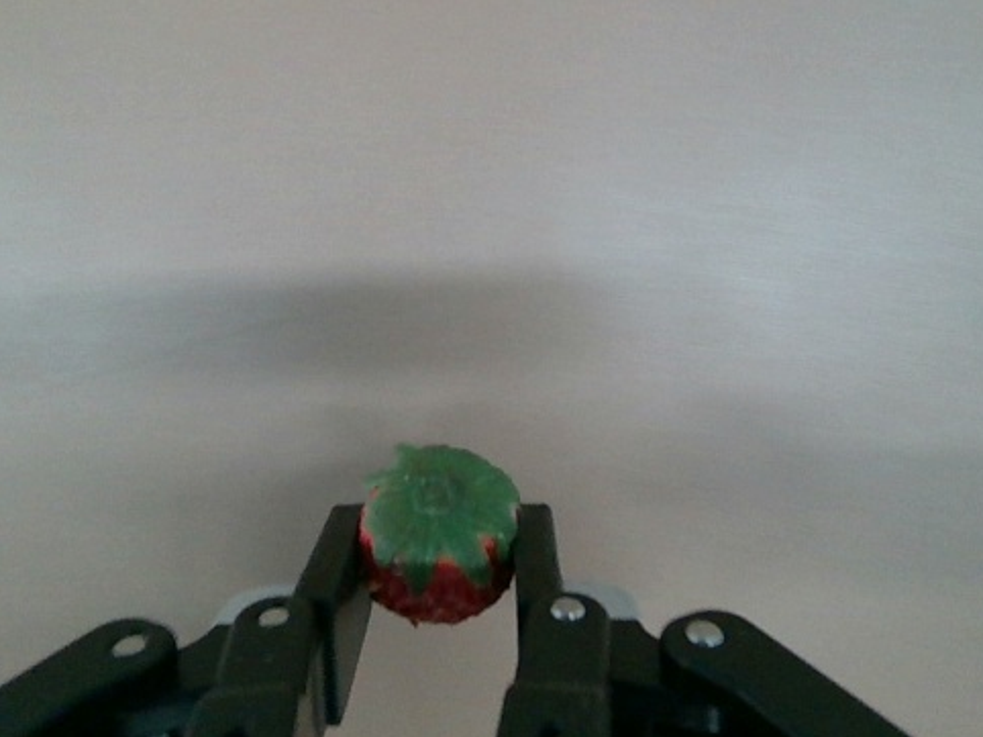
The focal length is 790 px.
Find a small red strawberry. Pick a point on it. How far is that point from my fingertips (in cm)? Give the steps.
Where the fingertips would meet: at (440, 548), depth ~ 16.4 cm
Small red strawberry: at (439, 517), depth ~ 14.7 cm
Forward = object depth - fingertip depth = 14.7 - 16.4 = -1.7 cm
Right of the fingertips ~ 0.1 cm
Down from the fingertips ~ -1.2 cm
Distance = sqrt(forward**2 + right**2 + down**2) = sqrt((-1.7)**2 + 0.1**2 + (-1.2)**2) = 2.1 cm
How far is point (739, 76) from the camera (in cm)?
24.2
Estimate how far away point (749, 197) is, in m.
0.240
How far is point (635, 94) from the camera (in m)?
0.245
